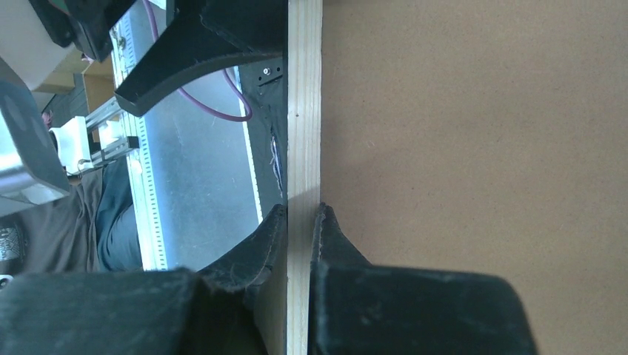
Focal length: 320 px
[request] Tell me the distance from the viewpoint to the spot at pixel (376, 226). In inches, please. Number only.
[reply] 16.1
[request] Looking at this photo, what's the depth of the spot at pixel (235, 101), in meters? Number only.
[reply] 0.547
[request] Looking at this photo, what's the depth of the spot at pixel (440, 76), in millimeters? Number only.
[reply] 347
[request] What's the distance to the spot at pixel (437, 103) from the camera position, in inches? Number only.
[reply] 13.8
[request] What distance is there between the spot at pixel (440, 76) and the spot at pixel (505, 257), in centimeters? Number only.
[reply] 20.3
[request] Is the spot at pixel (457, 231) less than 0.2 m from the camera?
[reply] No
